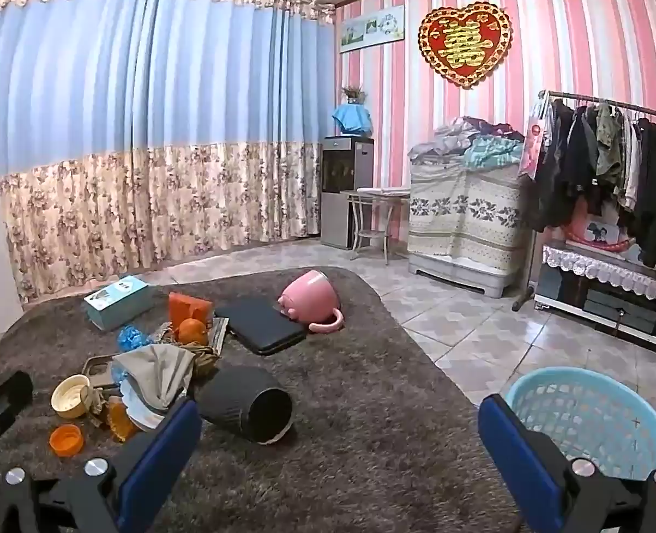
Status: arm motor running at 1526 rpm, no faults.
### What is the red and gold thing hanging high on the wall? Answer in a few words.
A heart-shaped decoration

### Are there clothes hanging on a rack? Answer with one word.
Yes

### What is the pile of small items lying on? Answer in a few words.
A dark grey-brown rug

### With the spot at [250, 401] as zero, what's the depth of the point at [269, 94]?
2.41 metres

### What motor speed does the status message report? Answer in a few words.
1526 rpm

